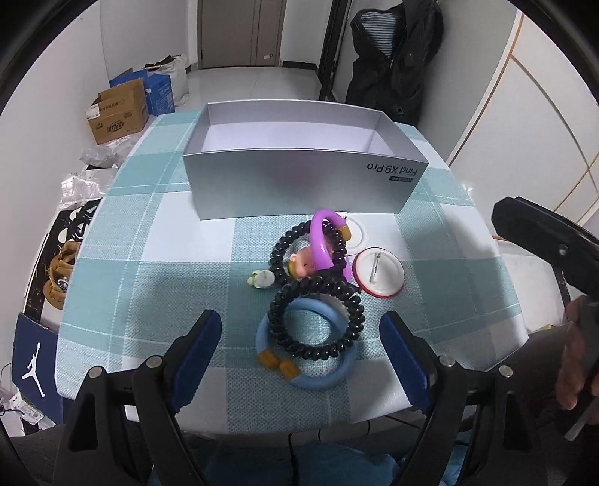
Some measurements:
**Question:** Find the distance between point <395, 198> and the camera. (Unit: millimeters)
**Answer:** 186 mm

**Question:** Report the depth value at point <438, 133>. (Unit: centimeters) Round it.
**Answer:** 41 cm

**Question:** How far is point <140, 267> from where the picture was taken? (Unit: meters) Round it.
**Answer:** 0.14 m

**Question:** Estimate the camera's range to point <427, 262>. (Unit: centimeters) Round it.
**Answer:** 18 cm

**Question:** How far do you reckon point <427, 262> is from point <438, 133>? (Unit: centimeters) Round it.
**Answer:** 42 cm

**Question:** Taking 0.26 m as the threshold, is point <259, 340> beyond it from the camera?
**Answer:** no

